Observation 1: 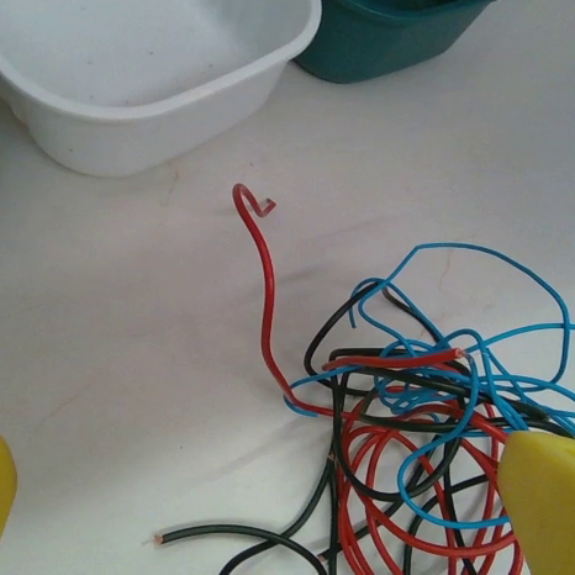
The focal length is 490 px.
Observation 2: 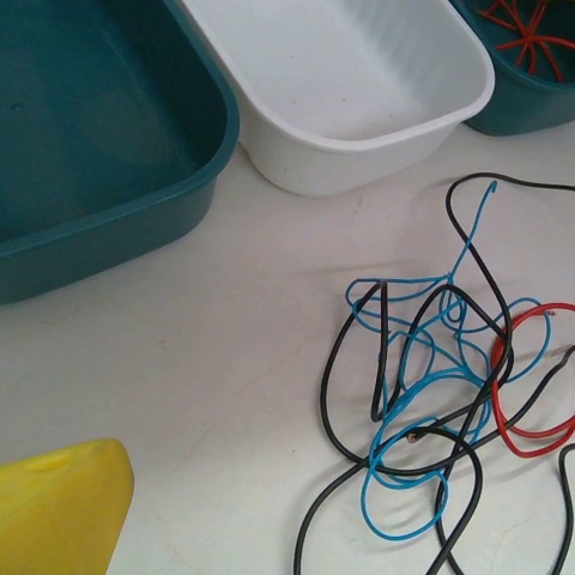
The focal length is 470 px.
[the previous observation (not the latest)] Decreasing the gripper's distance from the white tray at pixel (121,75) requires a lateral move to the left.
